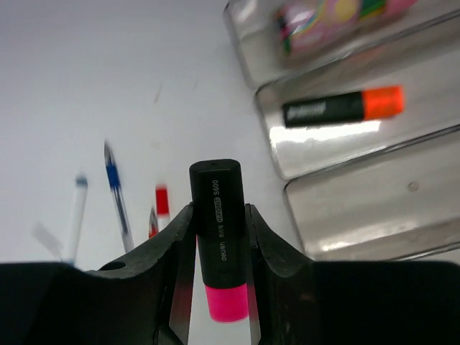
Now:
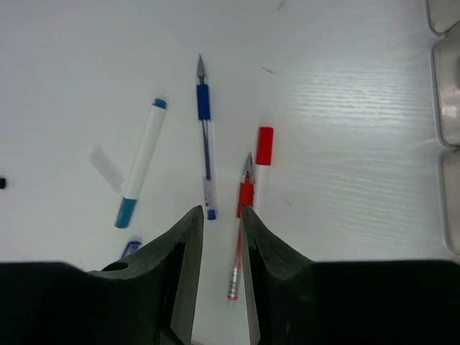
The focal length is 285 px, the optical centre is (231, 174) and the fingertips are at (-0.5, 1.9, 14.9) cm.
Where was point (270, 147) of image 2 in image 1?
[166, 201]
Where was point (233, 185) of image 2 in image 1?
[144, 234]
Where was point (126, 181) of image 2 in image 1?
[64, 247]
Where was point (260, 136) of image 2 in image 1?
[157, 195]
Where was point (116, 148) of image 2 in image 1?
[53, 223]
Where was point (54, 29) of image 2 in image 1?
out of view
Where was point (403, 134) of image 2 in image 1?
[255, 176]
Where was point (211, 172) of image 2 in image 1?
[127, 226]
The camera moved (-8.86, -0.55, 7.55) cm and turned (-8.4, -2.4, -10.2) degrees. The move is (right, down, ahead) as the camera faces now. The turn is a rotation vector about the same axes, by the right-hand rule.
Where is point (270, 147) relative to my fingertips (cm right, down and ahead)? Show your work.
In image 1: (166, 201)
Lens distortion: small
Corrected for the turn = (166, 201) rotated by (8.4, 2.4, 10.2) degrees = (178, 149)
Disparity in x = 178 - 270 = -92 px
Pixels from centre = 178 - 231 = -53 px
Depth = (focal length · move right - pixels from centre · move ahead) / disparity = (285 · (-8.86) - (-53) · 7.55) / (-92) = (-2525.1 - (-400.15)) / (-92) = -2124.95 / (-92) = 23.1 cm
Right of the camera = (x - centre x) · depth / focal length = (270 - 231) · 23.1 / 285 = 3.2 cm
Down from the camera = (y - centre y) · depth / focal length = (147 - 174) · 23.1 / 285 = -2.2 cm
Offset = (right, down, depth) - fingertips = (3.2, -2.2, 23.1) - (-0.5, 1.9, 14.9) = (3.7, -4.1, 8.2) cm
Would the fingertips close on that exact spot? no
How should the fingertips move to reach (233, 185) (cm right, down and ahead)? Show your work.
In image 1: (144, 234)
Lens distortion: small
Corrected for the turn = (144, 234) rotated by (8.4, 2.4, 10.2) degrees = (153, 176)
Disparity in x = 153 - 233 = -80 px
Pixels from centre = 153 - 231 = -78 px
Depth = (focal length · move right - pixels from centre · move ahead) / disparity = (285 · (-8.86) - (-78) · 7.55) / (-80) = (-2525.1 - (-588.9)) / (-80) = -1936.2 / (-80) = 24.2 cm
Right of the camera = (x - centre x) · depth / focal length = (233 - 231) · 24.2 / 285 = 0.2 cm
Down from the camera = (y - centre y) · depth / focal length = (185 - 174) · 24.2 / 285 = 0.9 cm
Offset = (right, down, depth) - fingertips = (0.2, 0.9, 24.2) - (-0.5, 1.9, 14.9) = (0.7, -1.0, 9.3) cm
Would the fingertips close on that exact spot? no
